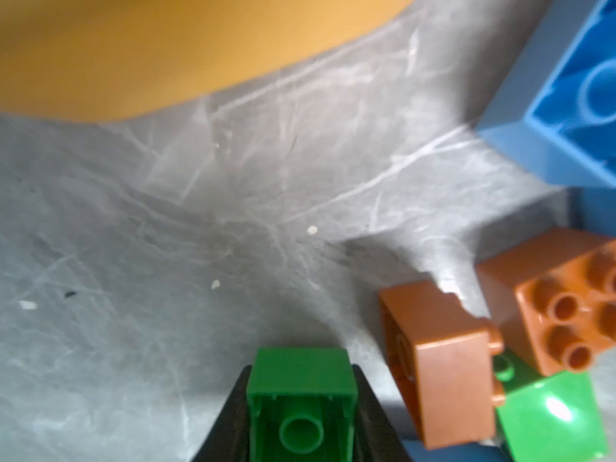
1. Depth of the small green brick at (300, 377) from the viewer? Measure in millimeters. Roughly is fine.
76 mm.
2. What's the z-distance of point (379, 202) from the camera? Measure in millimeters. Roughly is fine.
88 mm.
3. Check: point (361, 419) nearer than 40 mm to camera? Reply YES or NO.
NO.
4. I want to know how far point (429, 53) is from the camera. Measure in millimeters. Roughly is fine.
80 mm.
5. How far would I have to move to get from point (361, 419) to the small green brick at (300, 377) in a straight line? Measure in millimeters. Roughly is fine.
19 mm.
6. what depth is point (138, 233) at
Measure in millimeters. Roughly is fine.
89 mm.
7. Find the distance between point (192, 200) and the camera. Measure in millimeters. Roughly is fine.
87 mm.
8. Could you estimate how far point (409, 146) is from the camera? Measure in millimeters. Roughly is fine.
85 mm.
